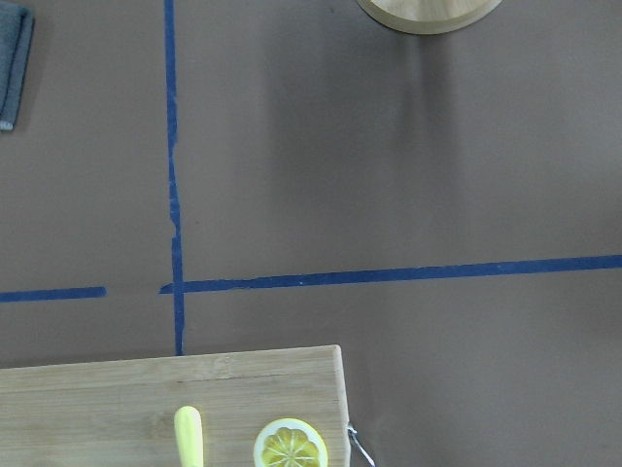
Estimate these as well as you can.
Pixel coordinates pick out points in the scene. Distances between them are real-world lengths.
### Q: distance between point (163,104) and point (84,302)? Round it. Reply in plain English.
I'd say 8 inches.

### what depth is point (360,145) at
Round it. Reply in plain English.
Approximately 15 inches.

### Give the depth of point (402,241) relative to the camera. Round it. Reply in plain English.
It's about 15 inches away.

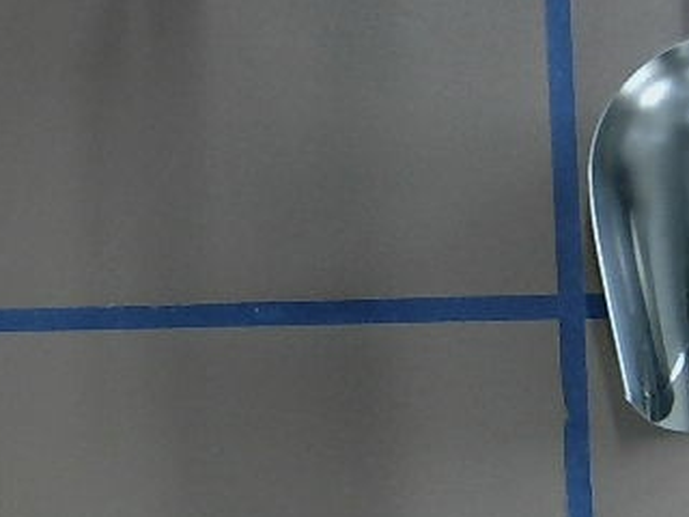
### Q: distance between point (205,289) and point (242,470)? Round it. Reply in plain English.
I'd say 3 inches.

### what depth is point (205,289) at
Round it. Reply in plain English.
Approximately 16 inches.

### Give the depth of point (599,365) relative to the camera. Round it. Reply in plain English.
It's about 16 inches away.

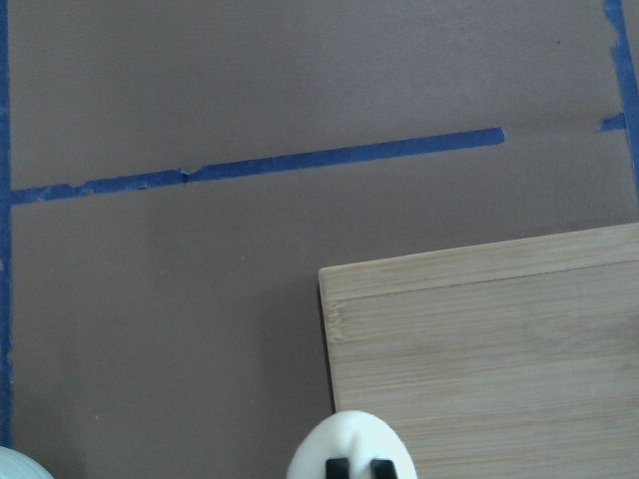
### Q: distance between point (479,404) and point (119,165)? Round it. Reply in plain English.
I'd say 10 inches.

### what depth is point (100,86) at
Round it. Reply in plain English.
Approximately 12 inches.

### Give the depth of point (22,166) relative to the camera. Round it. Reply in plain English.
It's about 12 inches away.

